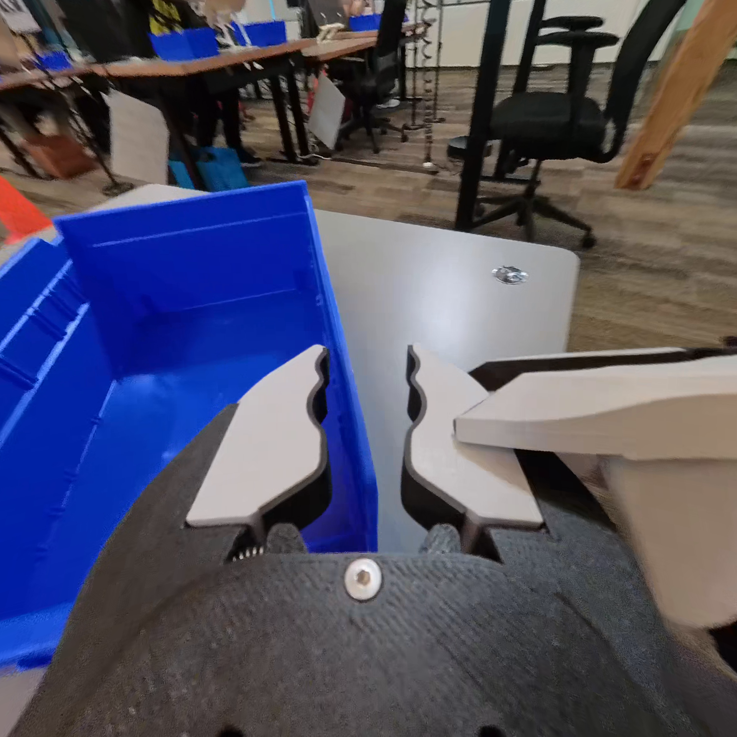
Q: So how far away from us is the spot at (204, 43) in this picture (m)?
A: 1.68
Q: Tell me which of the spot at (679, 174) and the spot at (23, 603) sits nearer to the lens.
A: spot at (23, 603)
Q: Which of the spot at (189, 414) and the spot at (392, 4) is at the front, depth-wise?
A: spot at (189, 414)
